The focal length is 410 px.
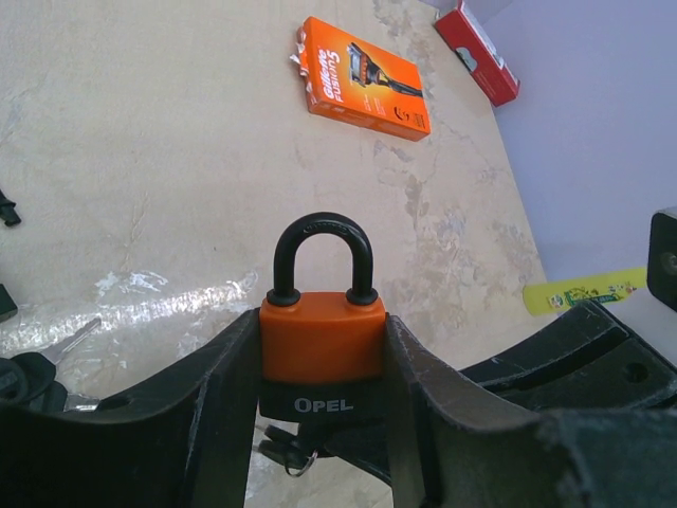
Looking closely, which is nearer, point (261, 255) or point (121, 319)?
point (121, 319)

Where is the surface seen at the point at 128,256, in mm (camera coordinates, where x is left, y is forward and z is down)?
(151, 286, -1)

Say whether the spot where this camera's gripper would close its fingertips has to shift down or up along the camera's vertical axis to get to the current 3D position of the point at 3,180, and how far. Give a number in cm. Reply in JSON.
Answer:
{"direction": "up", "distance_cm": 7.2}

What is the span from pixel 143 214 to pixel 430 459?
0.945 ft

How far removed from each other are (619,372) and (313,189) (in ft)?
1.028

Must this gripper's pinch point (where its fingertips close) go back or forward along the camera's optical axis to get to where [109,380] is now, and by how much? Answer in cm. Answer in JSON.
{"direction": "forward", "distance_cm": 11.4}

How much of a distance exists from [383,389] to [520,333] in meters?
0.521

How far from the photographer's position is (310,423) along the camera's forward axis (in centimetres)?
13.9

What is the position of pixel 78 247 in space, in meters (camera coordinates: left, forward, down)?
(0.175, 0.268, -0.007)

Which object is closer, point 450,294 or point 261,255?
point 261,255

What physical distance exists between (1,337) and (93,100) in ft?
0.563

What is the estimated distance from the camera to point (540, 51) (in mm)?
694

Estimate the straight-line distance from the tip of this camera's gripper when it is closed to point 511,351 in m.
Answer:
0.083

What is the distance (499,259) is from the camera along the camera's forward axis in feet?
1.995

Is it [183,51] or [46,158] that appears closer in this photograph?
[46,158]

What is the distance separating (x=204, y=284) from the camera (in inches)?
12.47

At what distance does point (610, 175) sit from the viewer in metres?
0.641

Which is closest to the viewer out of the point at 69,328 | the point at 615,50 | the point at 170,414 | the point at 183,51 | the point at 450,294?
the point at 170,414

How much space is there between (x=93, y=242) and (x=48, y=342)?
0.068 m

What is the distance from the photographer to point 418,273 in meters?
0.481

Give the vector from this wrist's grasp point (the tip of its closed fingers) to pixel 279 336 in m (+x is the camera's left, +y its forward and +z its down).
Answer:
(0.013, -0.016, 0.001)

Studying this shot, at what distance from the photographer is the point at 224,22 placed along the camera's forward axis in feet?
1.271

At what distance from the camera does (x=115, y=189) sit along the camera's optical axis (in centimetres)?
29.1

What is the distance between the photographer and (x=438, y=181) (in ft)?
1.811

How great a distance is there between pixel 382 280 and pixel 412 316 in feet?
0.183

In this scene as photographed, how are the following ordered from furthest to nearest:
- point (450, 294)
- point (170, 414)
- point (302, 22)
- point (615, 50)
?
1. point (615, 50)
2. point (450, 294)
3. point (302, 22)
4. point (170, 414)

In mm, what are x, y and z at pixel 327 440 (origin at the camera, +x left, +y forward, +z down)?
(7, 155, 69)
